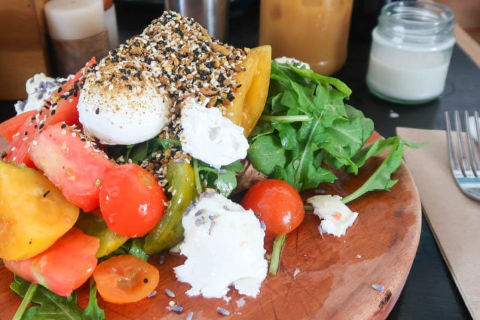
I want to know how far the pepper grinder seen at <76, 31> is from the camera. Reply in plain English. The pepper grinder seen at <76, 31> sits about 0.486 m away.
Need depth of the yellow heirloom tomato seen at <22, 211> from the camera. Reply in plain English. The depth is 0.321 m.
